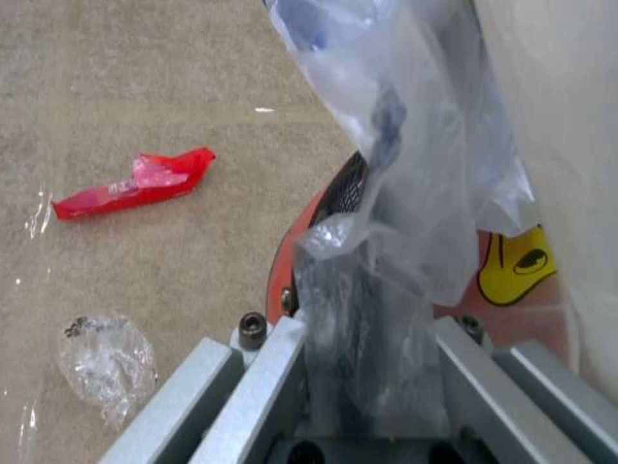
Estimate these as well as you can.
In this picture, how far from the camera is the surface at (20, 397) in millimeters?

Its depth is about 372 mm.

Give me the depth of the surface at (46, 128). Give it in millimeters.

It's 517 mm away.

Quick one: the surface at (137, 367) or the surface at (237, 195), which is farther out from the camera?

That would be the surface at (237, 195).

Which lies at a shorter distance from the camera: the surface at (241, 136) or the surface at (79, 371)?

The surface at (79, 371).

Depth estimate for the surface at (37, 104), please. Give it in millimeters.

The surface at (37, 104) sits about 530 mm away.

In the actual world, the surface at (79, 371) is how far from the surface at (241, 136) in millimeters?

The distance is about 390 mm.

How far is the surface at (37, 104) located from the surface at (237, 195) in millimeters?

The distance is about 352 mm.

